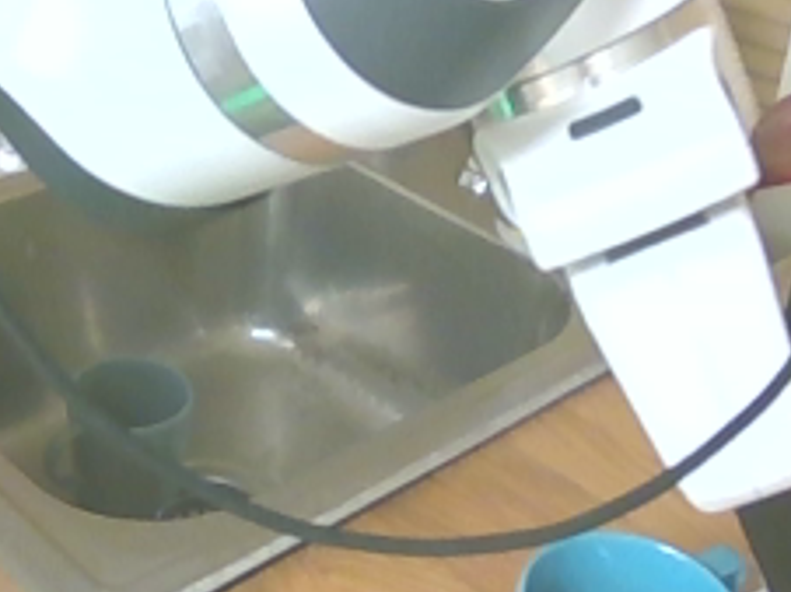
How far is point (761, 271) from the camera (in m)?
0.358
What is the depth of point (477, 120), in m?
0.424
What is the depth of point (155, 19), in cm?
35.9
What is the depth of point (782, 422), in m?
0.365
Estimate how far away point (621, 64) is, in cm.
39.5
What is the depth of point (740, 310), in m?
0.360
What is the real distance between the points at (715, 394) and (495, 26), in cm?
11.5
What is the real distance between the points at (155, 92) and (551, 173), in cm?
11.1
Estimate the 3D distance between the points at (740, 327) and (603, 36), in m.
0.095
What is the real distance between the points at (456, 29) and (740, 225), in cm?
9.7
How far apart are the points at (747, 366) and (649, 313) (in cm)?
2.9
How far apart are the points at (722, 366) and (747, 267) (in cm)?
2.6
